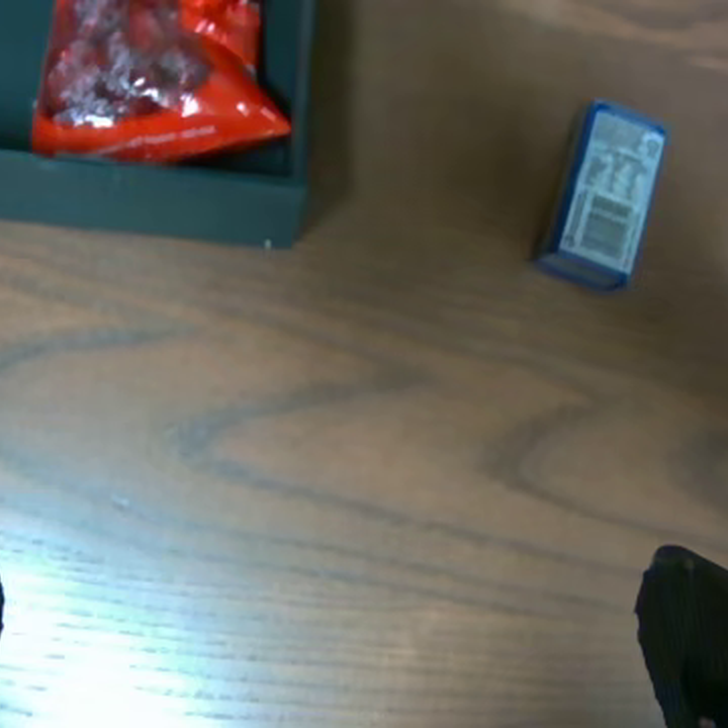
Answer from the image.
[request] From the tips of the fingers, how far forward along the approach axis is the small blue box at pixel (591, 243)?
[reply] 21.0 cm
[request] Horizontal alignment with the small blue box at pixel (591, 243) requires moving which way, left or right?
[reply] right
